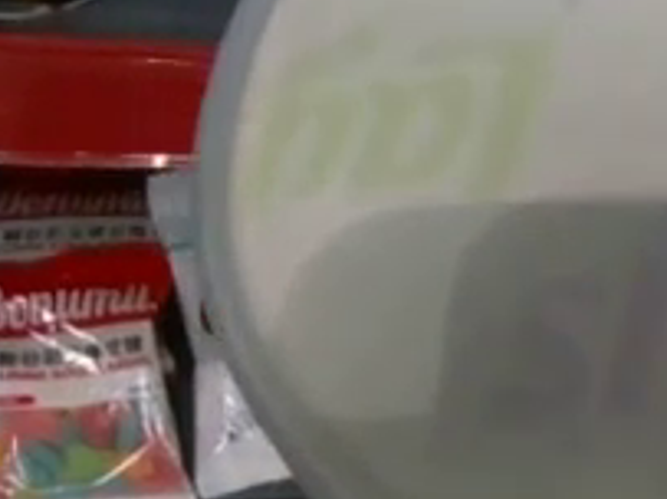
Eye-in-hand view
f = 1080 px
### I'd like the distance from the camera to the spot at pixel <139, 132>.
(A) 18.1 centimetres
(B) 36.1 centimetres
B

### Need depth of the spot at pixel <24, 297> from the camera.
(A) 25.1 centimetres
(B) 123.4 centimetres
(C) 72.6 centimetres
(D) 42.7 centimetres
C

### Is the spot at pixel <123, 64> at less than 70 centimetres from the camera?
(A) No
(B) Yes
B

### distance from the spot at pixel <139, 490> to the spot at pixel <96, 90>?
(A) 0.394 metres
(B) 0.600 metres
A

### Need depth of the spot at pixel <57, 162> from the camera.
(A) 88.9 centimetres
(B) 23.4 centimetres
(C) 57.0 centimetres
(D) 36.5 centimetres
D

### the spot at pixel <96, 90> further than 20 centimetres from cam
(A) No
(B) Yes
B

